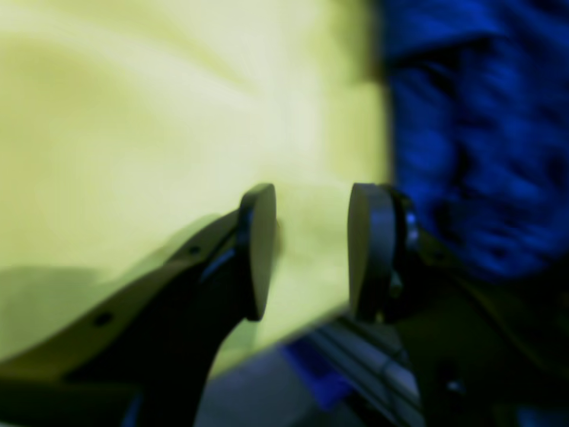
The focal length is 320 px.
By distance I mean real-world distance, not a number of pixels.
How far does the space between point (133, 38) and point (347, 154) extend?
0.11m

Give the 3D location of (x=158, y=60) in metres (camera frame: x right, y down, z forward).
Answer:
(-0.050, -0.061, 0.135)

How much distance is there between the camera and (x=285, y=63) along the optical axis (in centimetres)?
15.7

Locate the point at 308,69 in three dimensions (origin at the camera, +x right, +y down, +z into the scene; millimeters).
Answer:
(13, -73, 162)

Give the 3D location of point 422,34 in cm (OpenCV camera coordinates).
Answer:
(6.9, -8.9, 15.4)

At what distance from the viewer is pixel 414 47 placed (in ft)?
0.52

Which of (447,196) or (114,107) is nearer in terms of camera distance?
(114,107)

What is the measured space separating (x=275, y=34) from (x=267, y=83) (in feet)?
0.08

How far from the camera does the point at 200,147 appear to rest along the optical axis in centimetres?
14.7

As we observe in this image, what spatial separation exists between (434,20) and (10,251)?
20.6cm

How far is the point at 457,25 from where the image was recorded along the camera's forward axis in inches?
5.92

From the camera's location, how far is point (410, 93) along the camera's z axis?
0.574 ft

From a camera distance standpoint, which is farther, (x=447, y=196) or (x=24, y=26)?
(x=447, y=196)

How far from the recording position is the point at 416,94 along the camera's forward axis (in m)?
0.17

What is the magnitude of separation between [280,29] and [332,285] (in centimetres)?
13.9

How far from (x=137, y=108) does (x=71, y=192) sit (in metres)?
0.04

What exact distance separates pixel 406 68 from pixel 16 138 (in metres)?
0.18

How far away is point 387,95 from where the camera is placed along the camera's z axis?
186mm

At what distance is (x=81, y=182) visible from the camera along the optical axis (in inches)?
5.19

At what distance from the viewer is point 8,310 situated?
129 millimetres
